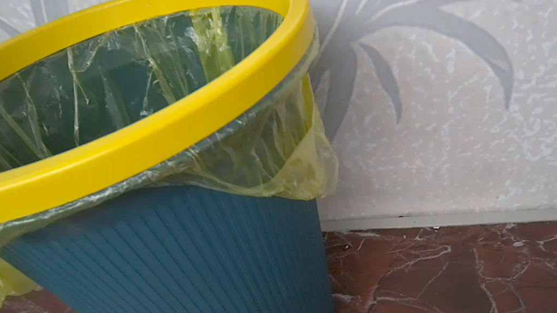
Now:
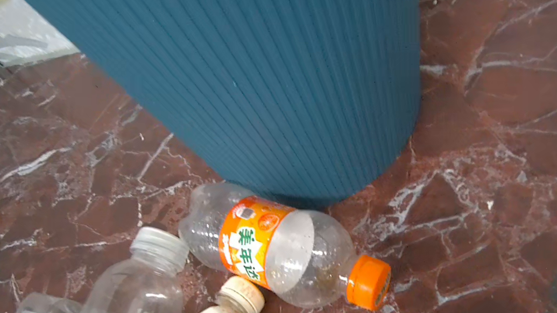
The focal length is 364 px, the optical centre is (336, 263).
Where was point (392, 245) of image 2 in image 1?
out of view
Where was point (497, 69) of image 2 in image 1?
[386, 302]
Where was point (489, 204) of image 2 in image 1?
out of view
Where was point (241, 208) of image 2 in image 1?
out of view
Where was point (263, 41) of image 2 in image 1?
out of view
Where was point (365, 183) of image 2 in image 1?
out of view
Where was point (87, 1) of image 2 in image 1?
out of view
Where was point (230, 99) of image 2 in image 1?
out of view
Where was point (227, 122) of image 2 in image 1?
out of view
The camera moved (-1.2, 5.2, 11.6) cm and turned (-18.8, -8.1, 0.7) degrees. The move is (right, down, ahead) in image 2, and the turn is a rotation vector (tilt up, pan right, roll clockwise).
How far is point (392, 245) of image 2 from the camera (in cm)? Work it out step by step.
Same point in image 1: out of view, so can't triangulate
Depth by eye ≈ 27.2 cm
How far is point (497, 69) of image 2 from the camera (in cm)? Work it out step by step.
Same point in image 1: (386, 302)
Lens distortion: small, but non-square pixels can throw off triangulation
Depth by eye ≈ 30.0 cm
